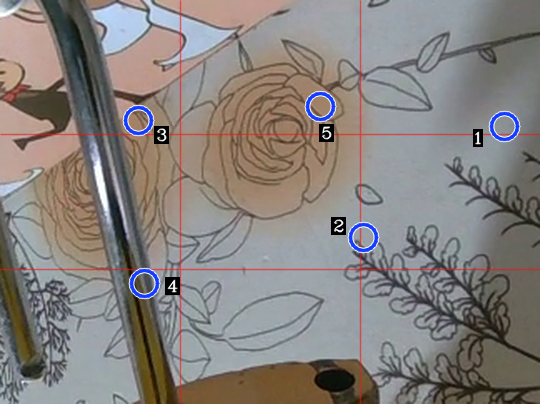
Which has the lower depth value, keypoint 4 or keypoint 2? keypoint 4
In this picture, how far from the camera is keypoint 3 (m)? 0.127
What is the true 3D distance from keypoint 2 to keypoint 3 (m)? 0.052
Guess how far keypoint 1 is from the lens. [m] 0.091
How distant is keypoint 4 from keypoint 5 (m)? 0.044
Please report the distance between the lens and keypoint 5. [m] 0.106
